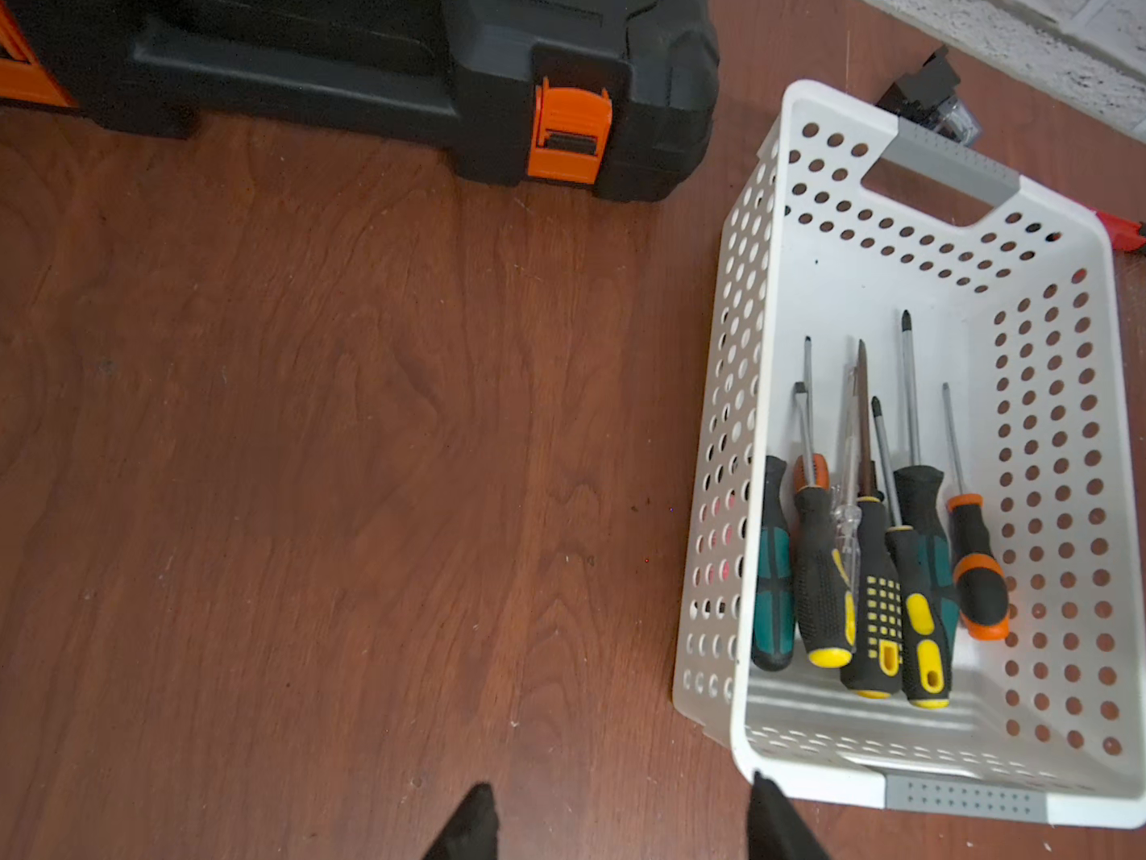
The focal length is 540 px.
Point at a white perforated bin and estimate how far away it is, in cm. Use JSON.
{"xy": [1039, 748], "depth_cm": 28.0}
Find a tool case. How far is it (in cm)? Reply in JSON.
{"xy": [566, 89], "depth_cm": 24.0}
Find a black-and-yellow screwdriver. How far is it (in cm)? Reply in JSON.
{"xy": [873, 674], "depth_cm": 25.4}
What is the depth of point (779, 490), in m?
0.282
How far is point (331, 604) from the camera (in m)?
0.237
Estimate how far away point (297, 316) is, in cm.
25.6
